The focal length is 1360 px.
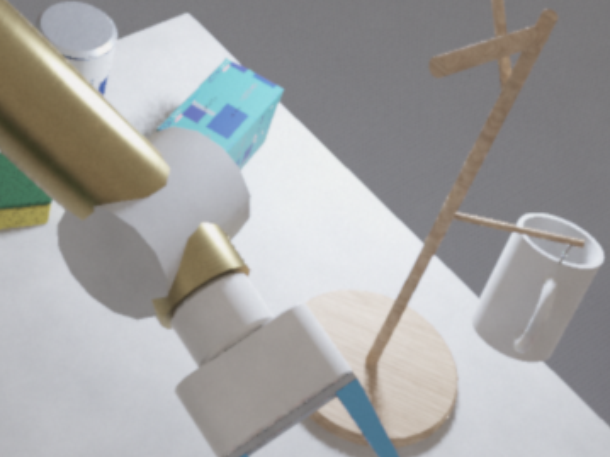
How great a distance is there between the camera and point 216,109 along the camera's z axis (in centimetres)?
124.9

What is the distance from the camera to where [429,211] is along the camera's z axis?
7.963 feet

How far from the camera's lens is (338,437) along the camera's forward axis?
3.733 feet

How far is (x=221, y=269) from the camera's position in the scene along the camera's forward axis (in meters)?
0.949

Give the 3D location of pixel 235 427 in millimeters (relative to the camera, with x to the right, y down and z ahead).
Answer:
(-48, 136, 930)

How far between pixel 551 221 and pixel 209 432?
0.338 metres

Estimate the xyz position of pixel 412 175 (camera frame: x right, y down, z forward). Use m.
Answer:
(0.193, -0.095, 2.475)

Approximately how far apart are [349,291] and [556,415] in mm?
211

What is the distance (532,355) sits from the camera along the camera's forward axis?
42.67 inches

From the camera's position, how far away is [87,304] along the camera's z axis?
1.161 m

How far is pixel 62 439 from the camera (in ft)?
3.511

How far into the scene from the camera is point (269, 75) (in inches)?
100.44

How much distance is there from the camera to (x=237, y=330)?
936 mm

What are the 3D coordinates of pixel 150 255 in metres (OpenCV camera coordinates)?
(-0.106, 0.019, 0.932)
